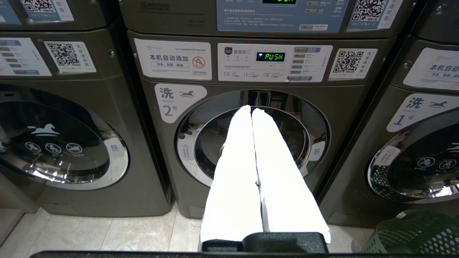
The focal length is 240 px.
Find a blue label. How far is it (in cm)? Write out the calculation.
Pixel: (292, 16)
Edges: (217, 16), (343, 16)
Apparent size = 343 - 217 = 126 px
Physical size ≈ 27.8 cm
Distance = focal length × physical size / apparent size = 240 × 27.8 / 126 = 53.0 cm
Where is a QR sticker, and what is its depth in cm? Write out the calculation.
Pixel: (367, 11)
Edges: (354, 10), (383, 10)
Apparent size = 383 - 354 = 29 px
Physical size ≈ 6.4 cm
Distance = focal length × physical size / apparent size = 240 × 6.4 / 29 = 53.0 cm
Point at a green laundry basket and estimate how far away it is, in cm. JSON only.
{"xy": [421, 232], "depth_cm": 105.9}
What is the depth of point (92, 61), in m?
0.614
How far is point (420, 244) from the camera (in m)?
1.077
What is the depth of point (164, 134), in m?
0.802
